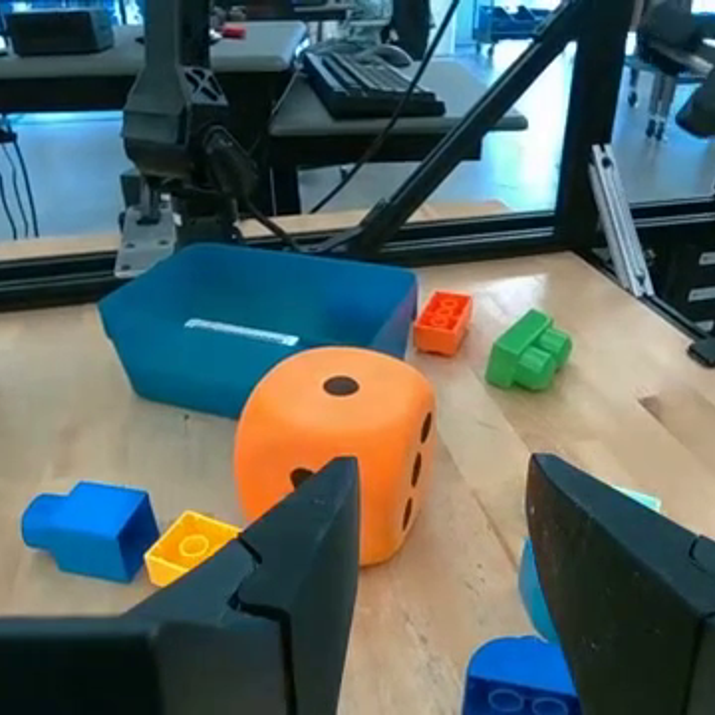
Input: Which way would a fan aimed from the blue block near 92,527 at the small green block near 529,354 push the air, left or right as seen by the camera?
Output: right
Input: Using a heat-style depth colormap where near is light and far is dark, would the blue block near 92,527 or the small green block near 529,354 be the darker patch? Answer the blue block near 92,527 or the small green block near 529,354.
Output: the small green block
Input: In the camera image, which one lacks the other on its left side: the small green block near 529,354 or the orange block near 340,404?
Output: the orange block
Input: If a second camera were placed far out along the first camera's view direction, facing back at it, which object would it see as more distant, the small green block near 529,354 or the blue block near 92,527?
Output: the blue block
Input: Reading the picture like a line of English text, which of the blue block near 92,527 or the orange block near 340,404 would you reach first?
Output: the blue block
